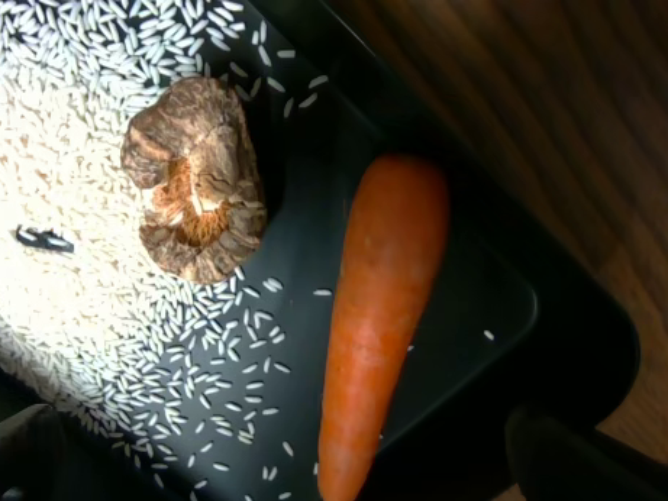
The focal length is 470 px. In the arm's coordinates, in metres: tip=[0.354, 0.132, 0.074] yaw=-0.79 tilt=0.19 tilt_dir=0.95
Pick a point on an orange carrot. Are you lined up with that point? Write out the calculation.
Orange carrot: pixel (400, 212)
Going straight down, the gripper lands at: (290, 293)
Error right in the picture ≈ 0.031 m
Error up in the picture ≈ 0.037 m
Picture right, in the arm's axes = (cos(yaw), sin(yaw)) = (cos(-0.79), sin(-0.79)) = (0.704, -0.710)
Picture up, in the arm's axes = (-sin(yaw), cos(yaw)) = (0.710, 0.704)
Move = error right * picture right + error up * picture up = 0.031 * (0.704, -0.710) + 0.037 * (0.710, 0.704) = (0.048, 0.004) m
New position = tip + move = (0.354, 0.132) + (0.048, 0.004) = (0.402, 0.136) m
Distance to move = sqrt(0.048^2 + 0.004^2) = 0.048 m
Lined up (within 0.02 m)? 0.048 >= 0.02, so no
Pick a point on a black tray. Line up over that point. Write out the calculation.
Black tray: pixel (516, 291)
Going straight down, the gripper lands at: (290, 293)
Error right in the picture ≈ 0.083 m
Error up in the picture ≈ 0.003 m
Picture right, in the arm's axes = (cos(yaw), sin(yaw)) = (cos(-0.79), sin(-0.79)) = (0.704, -0.710)
Picture up, in the arm's axes = (-sin(yaw), cos(yaw)) = (0.710, 0.704)
Move = error right * picture right + error up * picture up = 0.083 * (0.704, -0.710) + 0.003 * (0.710, 0.704) = (0.061, -0.057) m
New position = tip + move = (0.354, 0.132) + (0.061, -0.057) = (0.415, 0.075) m
Distance to move = sqrt(0.061^2 + (-0.057)^2) = 0.083 m
Lined up already (within 0.02 m)? 0.083 >= 0.02, so no
